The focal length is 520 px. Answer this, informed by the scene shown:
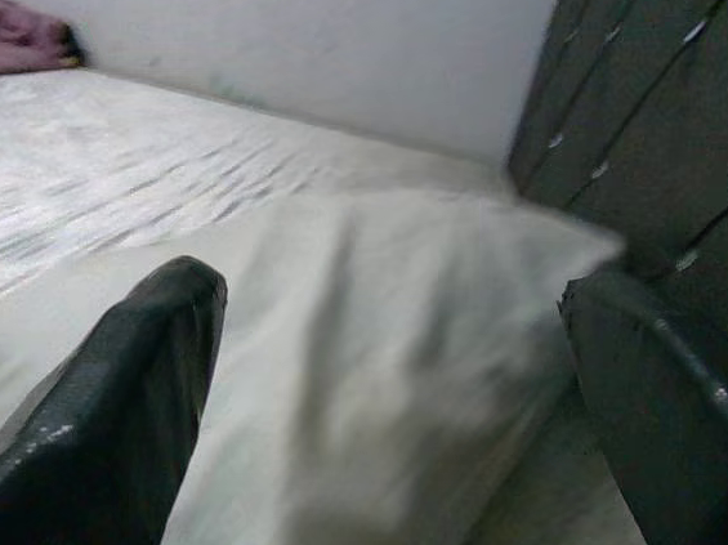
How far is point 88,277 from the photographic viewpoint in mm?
353

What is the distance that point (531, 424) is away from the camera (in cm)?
34.2

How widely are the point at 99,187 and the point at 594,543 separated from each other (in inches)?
29.76

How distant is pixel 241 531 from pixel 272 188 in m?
0.77

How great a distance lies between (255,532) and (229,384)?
0.07 meters

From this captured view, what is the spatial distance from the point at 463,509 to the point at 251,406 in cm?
11.9

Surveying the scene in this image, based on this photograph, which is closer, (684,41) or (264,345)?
(264,345)

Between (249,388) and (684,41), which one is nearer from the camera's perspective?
(249,388)

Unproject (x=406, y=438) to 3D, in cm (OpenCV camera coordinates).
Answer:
(2.0, 7.8, 25.0)

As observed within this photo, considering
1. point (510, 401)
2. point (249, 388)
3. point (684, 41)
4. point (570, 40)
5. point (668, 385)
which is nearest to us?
point (668, 385)

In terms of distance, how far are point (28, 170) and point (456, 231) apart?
68.7 cm

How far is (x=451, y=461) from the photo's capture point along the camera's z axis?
263 millimetres

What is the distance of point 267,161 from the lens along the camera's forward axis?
3.461ft

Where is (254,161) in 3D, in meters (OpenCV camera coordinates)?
(-0.217, -0.219, 1.036)

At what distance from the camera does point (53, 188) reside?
0.74 metres

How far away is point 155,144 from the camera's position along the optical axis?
3.276ft

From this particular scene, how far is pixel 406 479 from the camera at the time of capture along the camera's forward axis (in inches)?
9.22

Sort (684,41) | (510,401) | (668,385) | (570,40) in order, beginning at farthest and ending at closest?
(570,40) → (684,41) → (510,401) → (668,385)

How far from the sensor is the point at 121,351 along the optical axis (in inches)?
2.56

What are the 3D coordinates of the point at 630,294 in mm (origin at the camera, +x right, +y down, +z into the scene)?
(44, 4, 87)

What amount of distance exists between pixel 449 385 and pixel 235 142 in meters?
0.96

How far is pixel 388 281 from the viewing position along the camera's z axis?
33.8 cm

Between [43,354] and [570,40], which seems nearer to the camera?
[43,354]
